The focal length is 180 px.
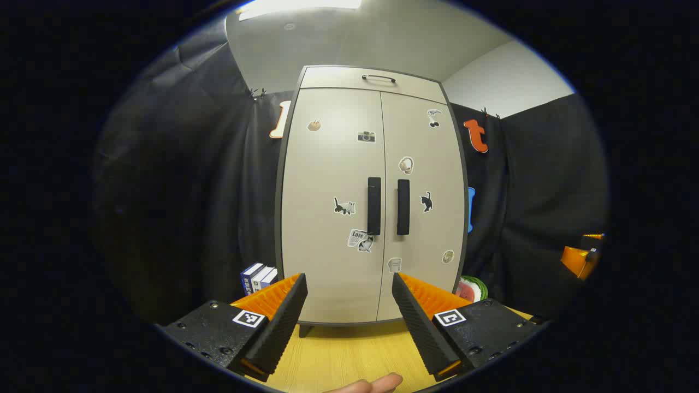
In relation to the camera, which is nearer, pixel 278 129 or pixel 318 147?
pixel 318 147

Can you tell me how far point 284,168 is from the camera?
15.19 inches

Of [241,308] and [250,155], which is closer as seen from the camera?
[241,308]

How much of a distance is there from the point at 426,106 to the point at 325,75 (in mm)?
337

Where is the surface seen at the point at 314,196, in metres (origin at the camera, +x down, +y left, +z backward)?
(-0.006, 0.077, -0.388)

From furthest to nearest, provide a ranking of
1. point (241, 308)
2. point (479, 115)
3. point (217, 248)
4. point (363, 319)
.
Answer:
point (479, 115) → point (217, 248) → point (363, 319) → point (241, 308)

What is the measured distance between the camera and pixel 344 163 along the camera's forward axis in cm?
39.8

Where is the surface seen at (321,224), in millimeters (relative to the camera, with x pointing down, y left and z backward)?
(65, 61, -387)

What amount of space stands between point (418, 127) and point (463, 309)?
1.571 feet

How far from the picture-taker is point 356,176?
1.305 feet

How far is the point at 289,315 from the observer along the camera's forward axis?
0.283 ft

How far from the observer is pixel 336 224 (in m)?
0.39

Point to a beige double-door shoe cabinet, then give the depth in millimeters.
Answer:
[338, 164], 397 millimeters

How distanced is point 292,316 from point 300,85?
588 mm

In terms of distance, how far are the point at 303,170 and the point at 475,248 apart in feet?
3.26

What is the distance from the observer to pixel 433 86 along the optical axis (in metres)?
0.44

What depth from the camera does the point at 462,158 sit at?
417mm

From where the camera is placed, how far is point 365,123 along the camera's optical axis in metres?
0.41
